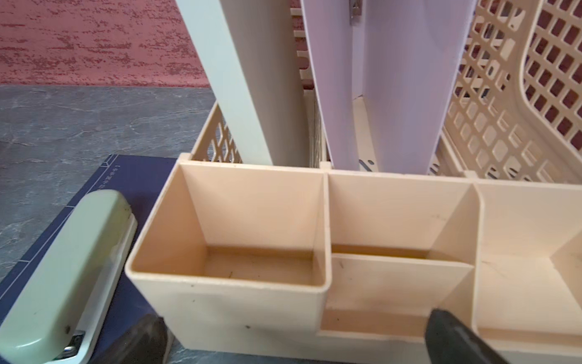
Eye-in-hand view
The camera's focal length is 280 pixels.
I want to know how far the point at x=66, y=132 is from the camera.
It's about 0.344 metres away.

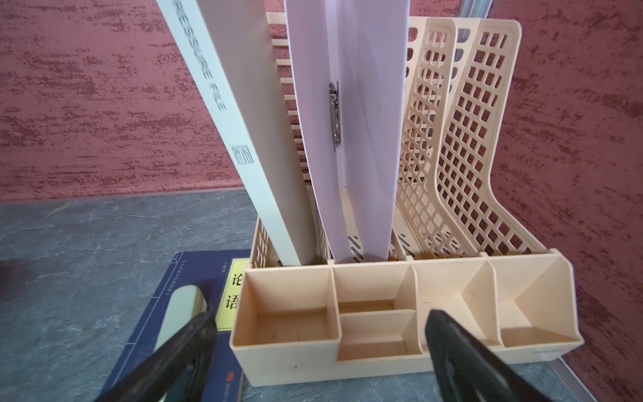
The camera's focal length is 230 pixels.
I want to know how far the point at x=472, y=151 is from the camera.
It's about 0.349 metres away.

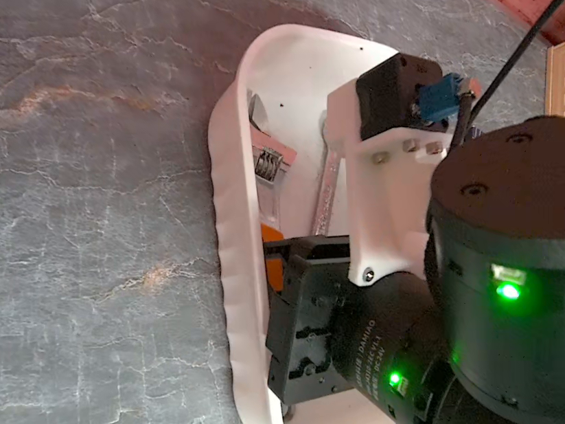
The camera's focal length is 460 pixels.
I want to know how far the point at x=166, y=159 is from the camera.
It's about 0.288 metres away.

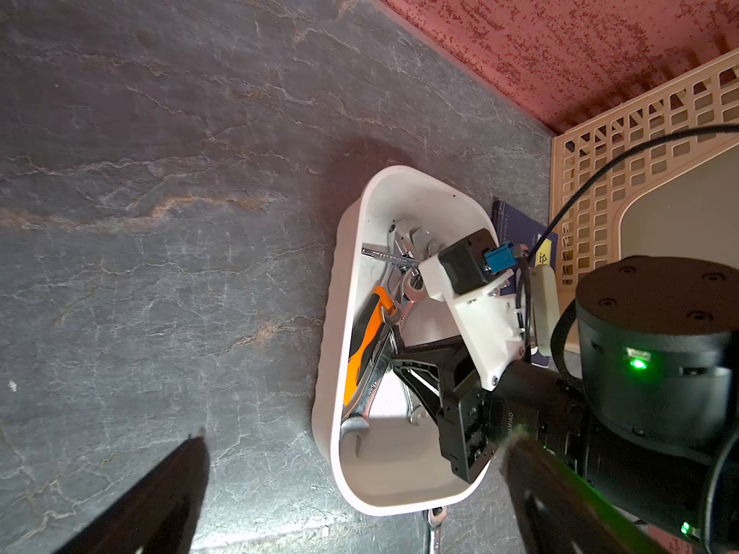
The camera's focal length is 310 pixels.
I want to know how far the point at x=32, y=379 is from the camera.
It's about 0.174 metres away.

